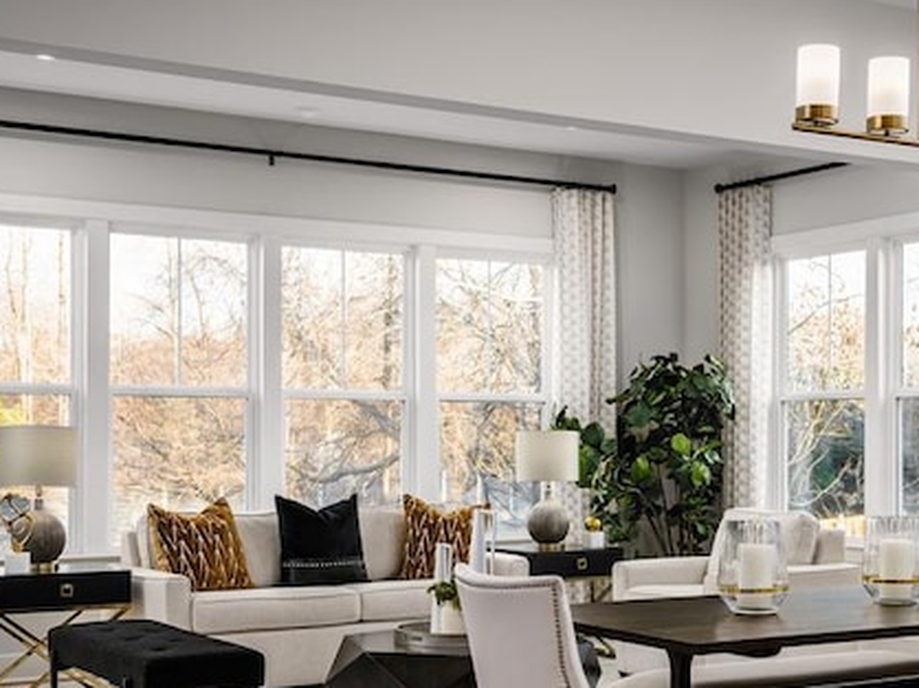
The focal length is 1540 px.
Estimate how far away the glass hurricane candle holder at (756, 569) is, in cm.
411.7
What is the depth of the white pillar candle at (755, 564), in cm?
410.9
